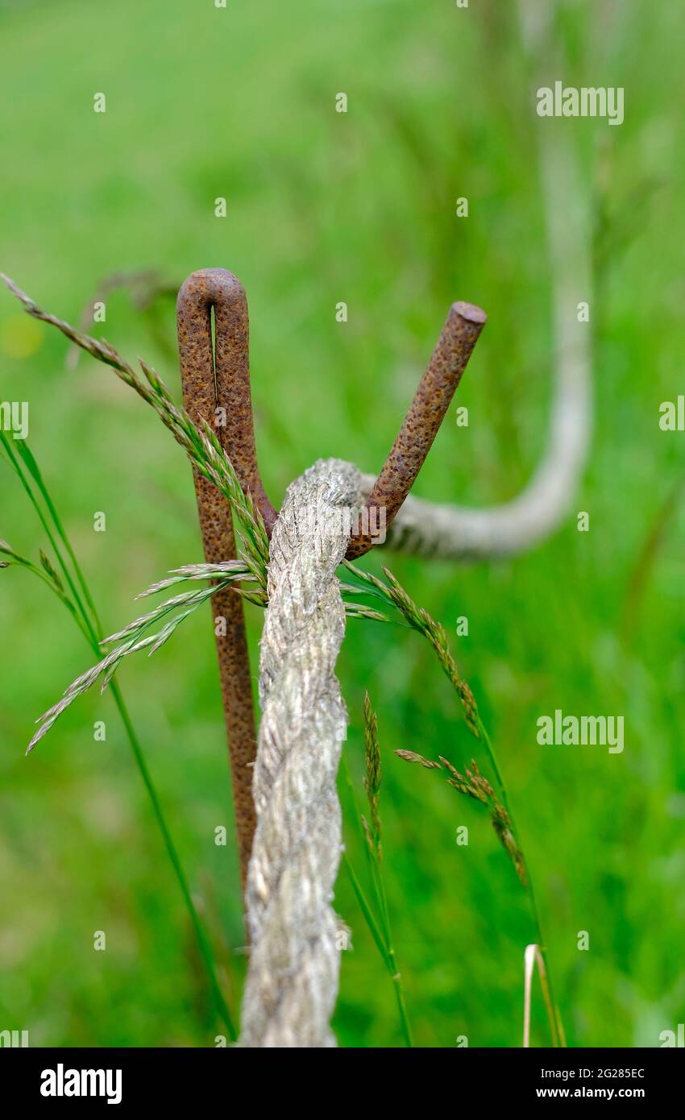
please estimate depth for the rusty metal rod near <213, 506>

Looks like 421 mm.

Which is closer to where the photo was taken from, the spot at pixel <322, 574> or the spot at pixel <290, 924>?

Should be the spot at pixel <290, 924>.

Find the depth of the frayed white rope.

I'd estimate 331 mm.

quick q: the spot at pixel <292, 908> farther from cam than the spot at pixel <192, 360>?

no

